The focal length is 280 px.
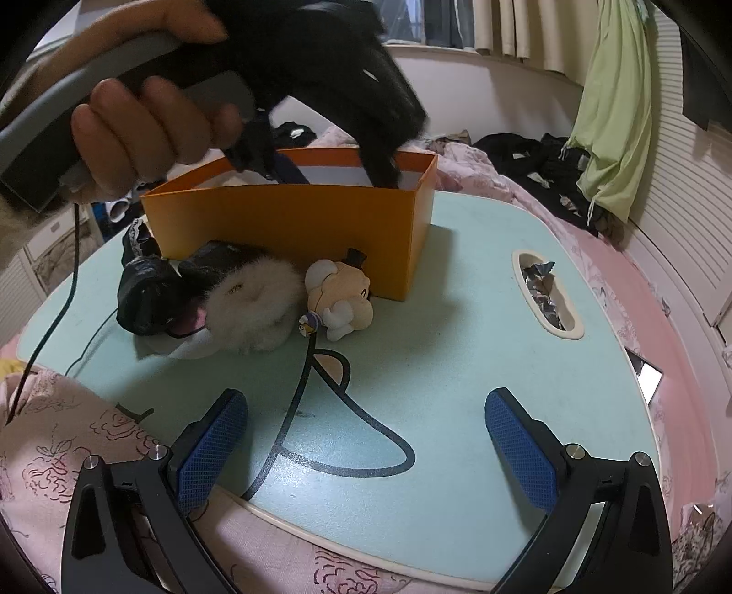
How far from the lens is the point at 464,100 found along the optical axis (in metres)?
0.899

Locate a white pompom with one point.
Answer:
[256,306]

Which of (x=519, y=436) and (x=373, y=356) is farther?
(x=373, y=356)

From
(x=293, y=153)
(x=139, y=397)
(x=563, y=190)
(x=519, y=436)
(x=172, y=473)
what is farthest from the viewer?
(x=563, y=190)

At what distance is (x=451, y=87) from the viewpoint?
87.2 cm

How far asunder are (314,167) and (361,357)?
207 millimetres

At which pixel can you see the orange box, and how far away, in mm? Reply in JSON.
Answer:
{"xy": [293, 220], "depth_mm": 151}

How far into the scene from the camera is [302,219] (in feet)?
0.491

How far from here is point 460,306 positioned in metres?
0.179

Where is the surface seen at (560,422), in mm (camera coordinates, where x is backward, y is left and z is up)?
(-113, -104, -56)

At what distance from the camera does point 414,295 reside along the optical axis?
0.186 meters

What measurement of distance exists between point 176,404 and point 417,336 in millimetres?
142

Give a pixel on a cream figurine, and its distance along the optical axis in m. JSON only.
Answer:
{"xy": [341, 293], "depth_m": 0.144}

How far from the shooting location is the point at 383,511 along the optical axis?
3.66 inches

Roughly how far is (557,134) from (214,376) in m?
1.446

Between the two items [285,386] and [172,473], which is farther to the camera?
[285,386]

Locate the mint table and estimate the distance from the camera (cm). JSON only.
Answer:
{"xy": [458, 366], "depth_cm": 14.6}

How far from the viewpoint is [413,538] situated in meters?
0.083

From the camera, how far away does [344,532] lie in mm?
87

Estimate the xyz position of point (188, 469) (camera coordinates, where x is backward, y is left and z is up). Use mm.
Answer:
(-61, 50, -44)

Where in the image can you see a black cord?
(76, 268)

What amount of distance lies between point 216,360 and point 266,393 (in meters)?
0.041
